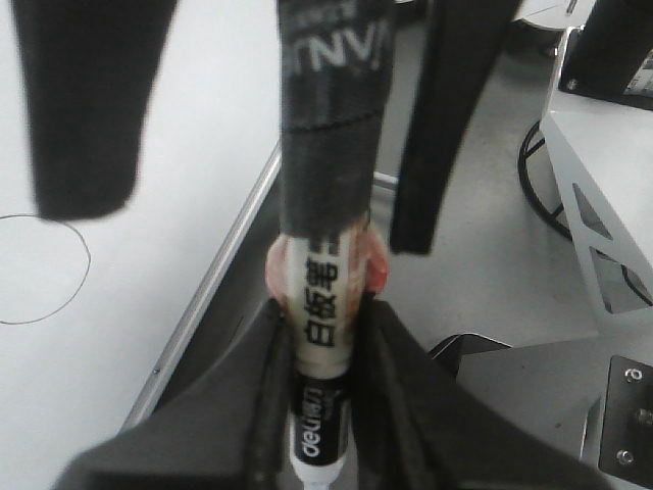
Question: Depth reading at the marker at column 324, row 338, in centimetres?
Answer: Approximately 11.0 cm

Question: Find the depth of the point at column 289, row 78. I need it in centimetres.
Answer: Approximately 8.2 cm

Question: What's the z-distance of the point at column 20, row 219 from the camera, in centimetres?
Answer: Approximately 33.0 cm

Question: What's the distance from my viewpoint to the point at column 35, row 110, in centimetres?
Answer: Approximately 7.1 cm

